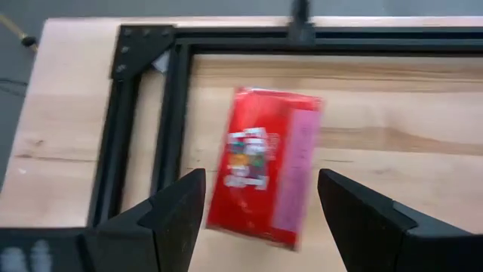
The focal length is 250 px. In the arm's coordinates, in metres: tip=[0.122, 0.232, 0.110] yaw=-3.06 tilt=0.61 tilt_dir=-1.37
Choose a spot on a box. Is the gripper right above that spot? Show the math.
Box: pixel (266, 166)
Where the gripper would land: (265, 183)
Gap right in the image ≈ 0.000 m
Gap up in the image ≈ 0.009 m
Image right, in the arm's axes = (cos(yaw), sin(yaw)) = (cos(-3.06), sin(-3.06)) = (-0.997, -0.082)
Image up, in the arm's axes = (-sin(yaw), cos(yaw)) = (0.082, -0.997)
Move = gap right × image right + gap up × image up = 0.000 × (-0.997, -0.082) + 0.009 × (0.082, -0.997) = (0.001, -0.009) m
Goal = tip + move = (0.122, 0.232) + (0.001, -0.009) = (0.123, 0.223) m
Length of the move = √(0.001² + (-0.009)²) = 0.009 m
Lined up (within 0.02 m)? 0.009 < 0.02, so yes
